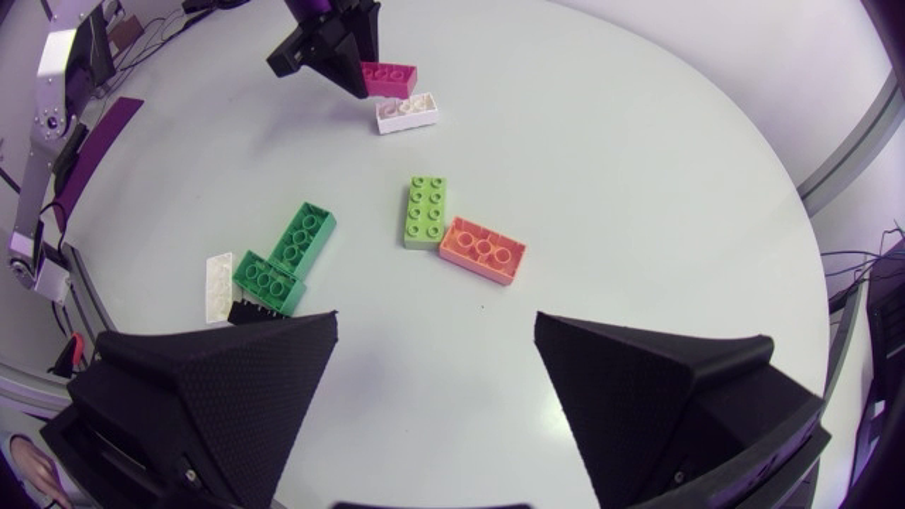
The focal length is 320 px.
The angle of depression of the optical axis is 68°.
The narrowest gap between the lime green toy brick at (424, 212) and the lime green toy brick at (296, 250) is 63 mm.
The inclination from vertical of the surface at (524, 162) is 90°.
